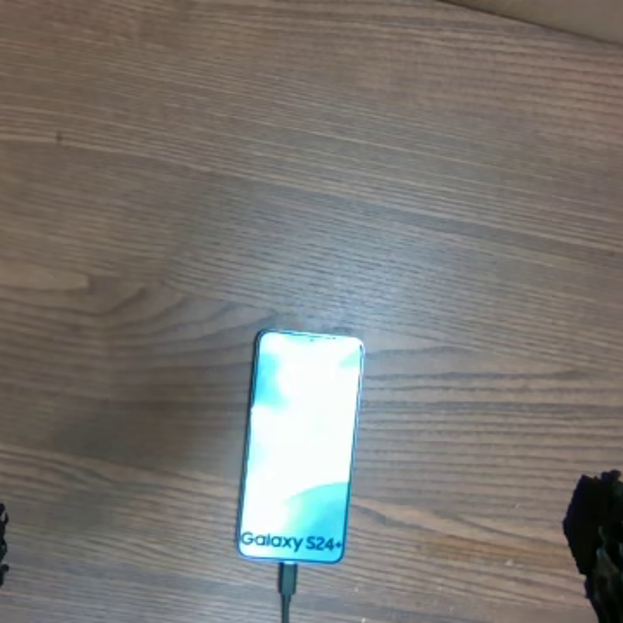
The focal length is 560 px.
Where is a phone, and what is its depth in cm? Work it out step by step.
Position in the image: (307, 372)
Edges: (288, 560), (311, 335)
Size in the image = √((311 - 288)² + (560 - 335)²) = 226 px
True size ≈ 15.6 cm
Depth = focal length · true size / size in the image = 560 · 15.6 / 226 = 38.7 cm
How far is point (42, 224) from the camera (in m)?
0.388
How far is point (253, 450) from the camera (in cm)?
38.8
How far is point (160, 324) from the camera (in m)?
0.393
